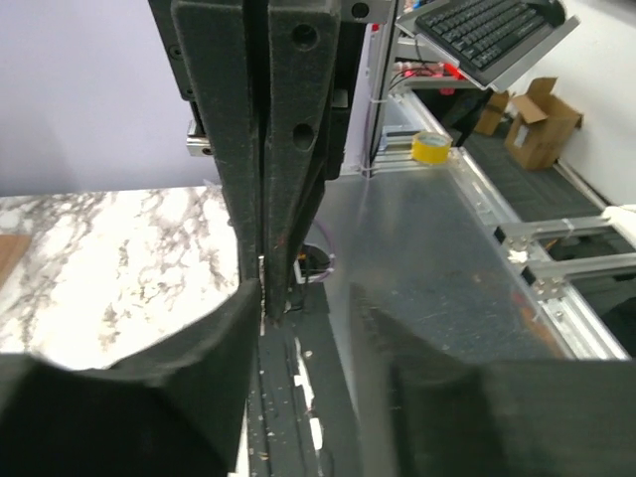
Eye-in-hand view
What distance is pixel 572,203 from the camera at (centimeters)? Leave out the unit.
228.4
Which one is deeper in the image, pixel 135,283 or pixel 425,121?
pixel 425,121
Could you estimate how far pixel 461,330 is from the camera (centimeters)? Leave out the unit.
64.8
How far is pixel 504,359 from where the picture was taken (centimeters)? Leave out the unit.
61.6
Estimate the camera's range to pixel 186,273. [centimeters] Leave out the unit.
68.9
